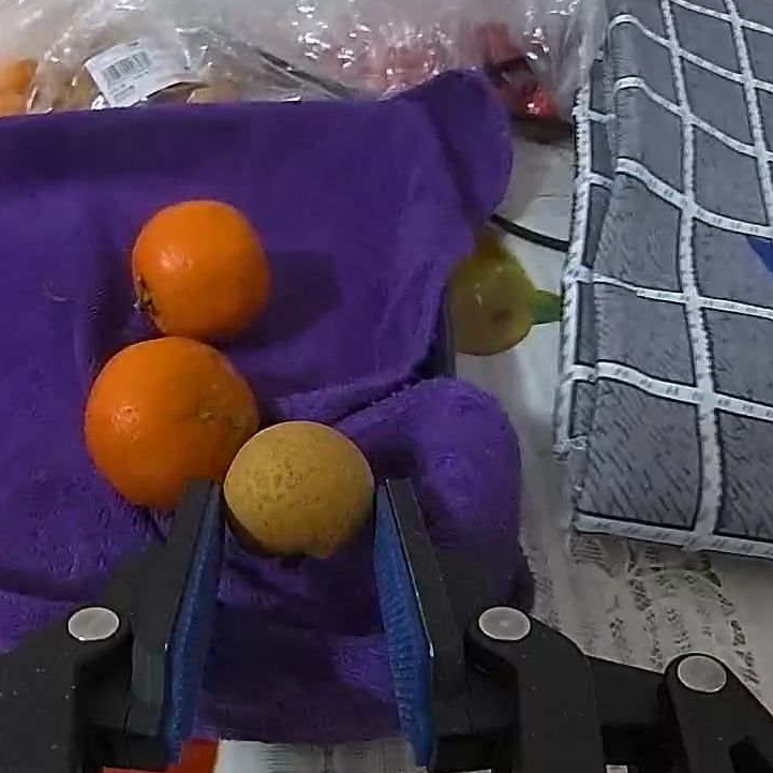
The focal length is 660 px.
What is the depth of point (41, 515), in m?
0.16
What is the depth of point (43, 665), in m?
0.07
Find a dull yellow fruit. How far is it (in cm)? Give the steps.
Pixel: (299, 484)
Edge pixels: (223, 489), (373, 489)
Size in pixels = 373 - 223 = 150 px
Actual size ≈ 2.6 cm
Distance from the camera = focal length · actual size / size in pixels = 660 · 2.6 / 150 = 11.4 cm
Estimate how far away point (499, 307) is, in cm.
21.1
